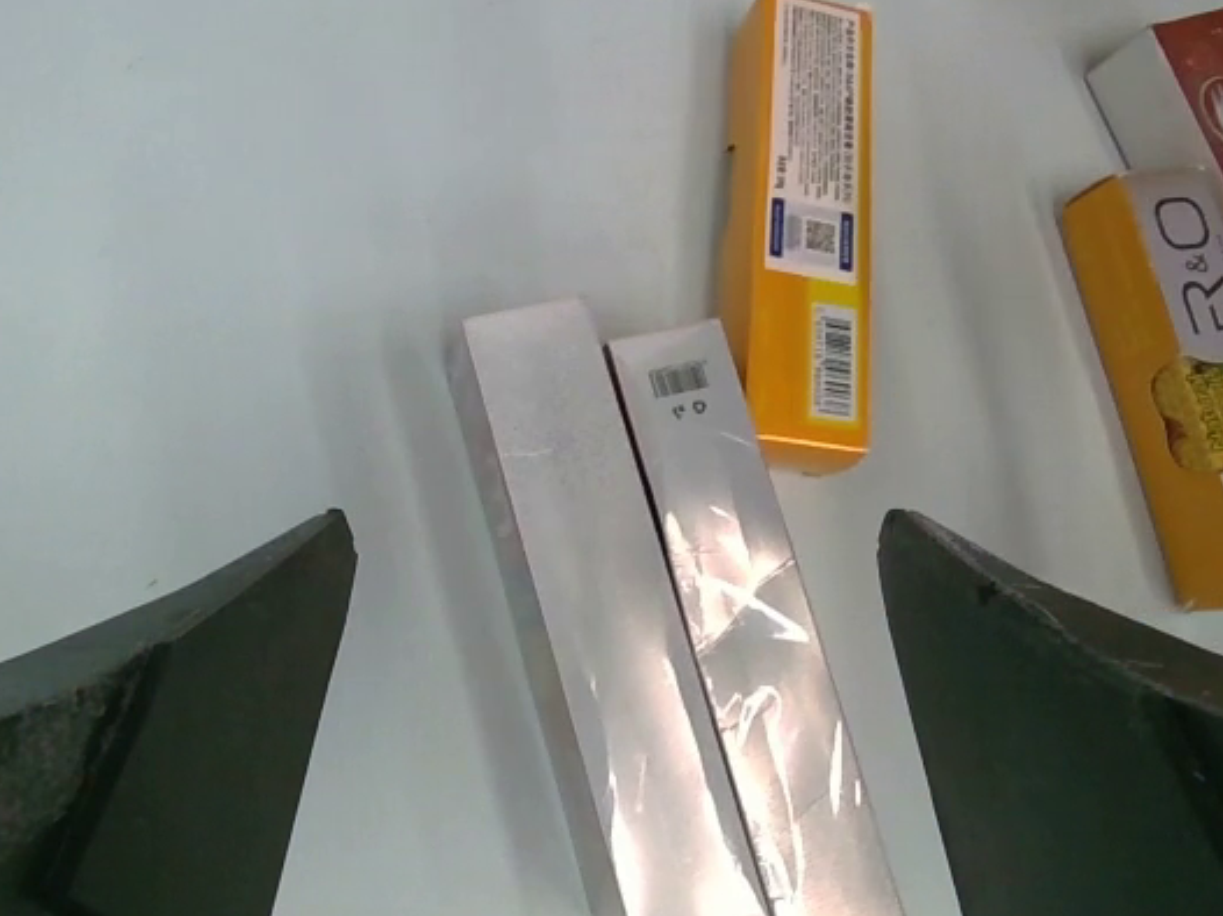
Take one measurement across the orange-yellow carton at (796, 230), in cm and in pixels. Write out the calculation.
Physical size ≈ 5.3 cm
Opposite edges: (726, 230), (868, 232)
Apparent size = √((868 − 726)² + (232 − 230)²) = 142 px
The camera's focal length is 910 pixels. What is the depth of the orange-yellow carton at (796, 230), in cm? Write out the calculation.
Distance = focal length × physical size / apparent size = 910 × 5.3 / 142 = 34.0 cm
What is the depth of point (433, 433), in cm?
32.0
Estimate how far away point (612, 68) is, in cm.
37.6
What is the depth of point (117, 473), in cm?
29.2
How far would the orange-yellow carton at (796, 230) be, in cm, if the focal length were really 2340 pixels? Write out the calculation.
Distance = focal length × physical size / apparent size = 2340 × 5.3 / 142 = 87.3 cm
